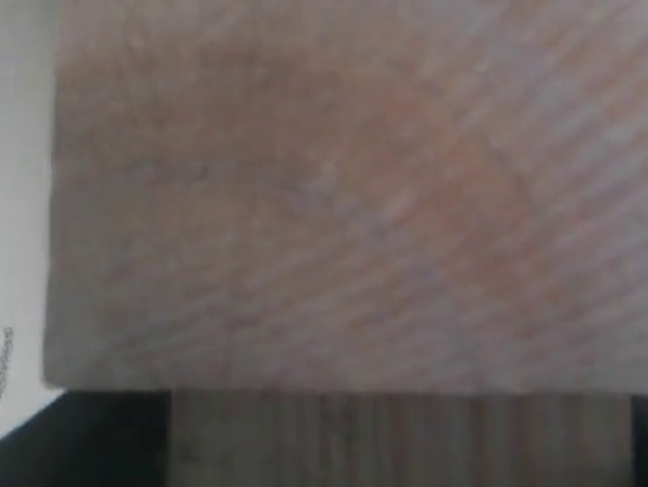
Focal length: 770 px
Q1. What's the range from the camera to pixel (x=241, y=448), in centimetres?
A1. 8.4 cm.

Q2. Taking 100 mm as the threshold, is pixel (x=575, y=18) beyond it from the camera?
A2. No.

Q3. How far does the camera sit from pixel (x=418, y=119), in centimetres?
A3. 7.7 cm.

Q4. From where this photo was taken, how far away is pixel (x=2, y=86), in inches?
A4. 5.5 in.

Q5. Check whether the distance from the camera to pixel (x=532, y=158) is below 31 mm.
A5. No.

